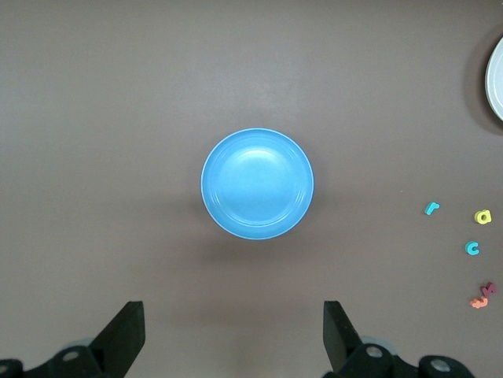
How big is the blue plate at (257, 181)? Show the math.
Actual span ≈ 19.6 cm
Edge pixels: (201, 183), (313, 183)
Span in the image = 313 − 201 = 112 px
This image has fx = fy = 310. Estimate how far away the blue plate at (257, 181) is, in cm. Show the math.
Depth = focal length × actual span ÷ span in the image = 310 × 19.6 ÷ 112 = 54.2 cm
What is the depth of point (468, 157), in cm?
55.3
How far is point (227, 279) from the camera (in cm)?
59.0
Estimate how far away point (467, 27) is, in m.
0.514
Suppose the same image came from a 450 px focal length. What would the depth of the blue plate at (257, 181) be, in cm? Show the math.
Depth = focal length × actual span ÷ span in the image = 450 × 19.6 ÷ 112 = 78.8 cm
